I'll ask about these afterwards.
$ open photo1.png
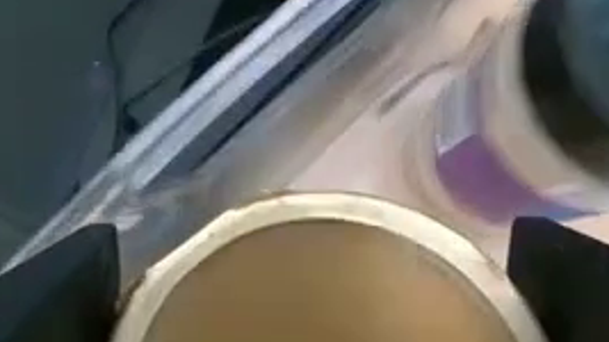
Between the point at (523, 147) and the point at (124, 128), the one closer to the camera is the point at (523, 147).
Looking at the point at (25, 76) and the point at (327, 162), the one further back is the point at (25, 76).
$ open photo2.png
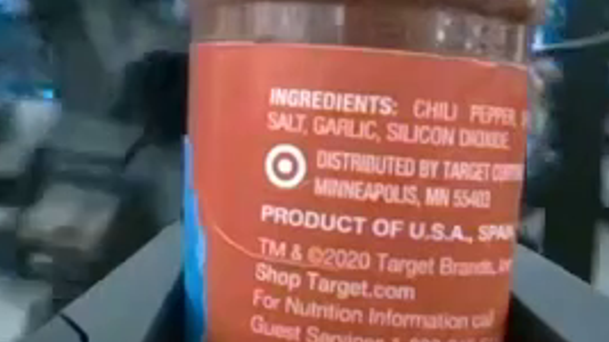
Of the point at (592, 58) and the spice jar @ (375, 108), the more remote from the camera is the point at (592, 58).
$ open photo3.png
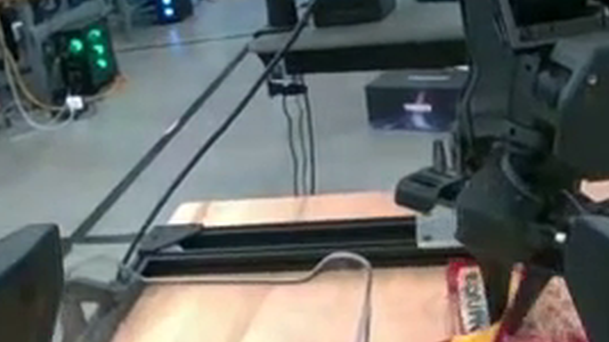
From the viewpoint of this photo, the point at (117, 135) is 400.8 cm away.
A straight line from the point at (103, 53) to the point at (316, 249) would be 448.6 cm long.
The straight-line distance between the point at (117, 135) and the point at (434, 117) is 171.8 cm.
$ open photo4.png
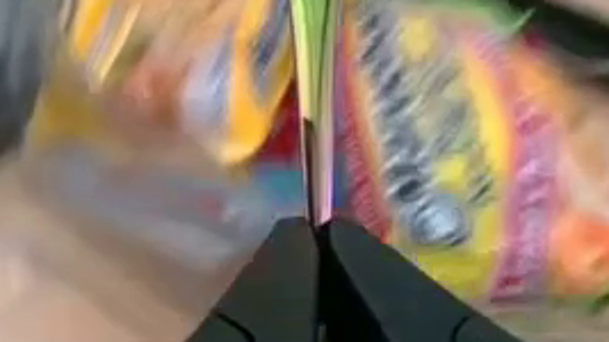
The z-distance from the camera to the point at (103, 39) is 24.9 cm.
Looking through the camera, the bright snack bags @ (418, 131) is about 24.1 cm away.
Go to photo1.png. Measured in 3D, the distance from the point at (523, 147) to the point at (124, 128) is 49.6 cm.
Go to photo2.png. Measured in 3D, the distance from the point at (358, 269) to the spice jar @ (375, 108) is 1.6 cm.
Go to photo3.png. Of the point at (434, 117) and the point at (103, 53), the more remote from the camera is the point at (103, 53).
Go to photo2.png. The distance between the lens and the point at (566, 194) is 59.4 cm.
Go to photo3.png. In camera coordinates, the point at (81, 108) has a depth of 454.8 cm.
